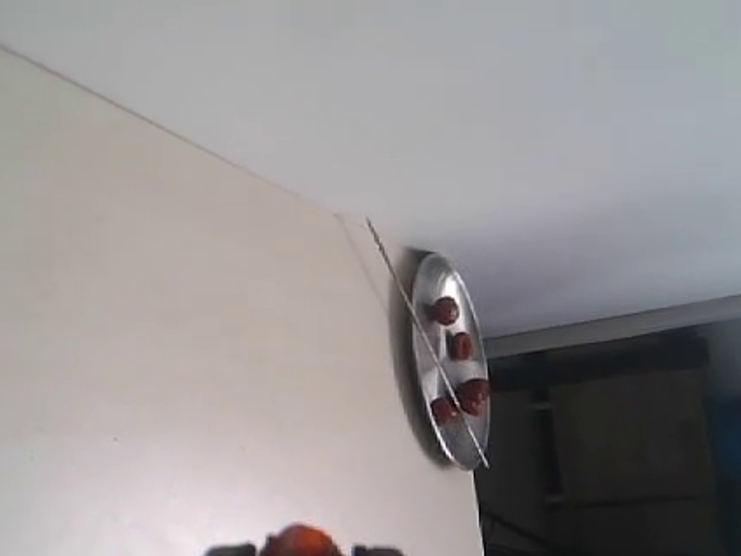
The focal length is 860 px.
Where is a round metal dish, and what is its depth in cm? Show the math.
Pixel: (437, 280)
Opposite edges: (434, 253), (467, 469)
Span in pixels = √((467 − 434)² + (469 − 253)²) = 219 px
Actual span ≈ 20.2 cm
Distance = focal length × actual span / span in pixels = 860 × 20.2 / 219 = 79.3 cm
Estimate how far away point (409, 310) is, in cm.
76.1
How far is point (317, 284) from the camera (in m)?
0.604
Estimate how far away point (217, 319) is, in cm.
47.9
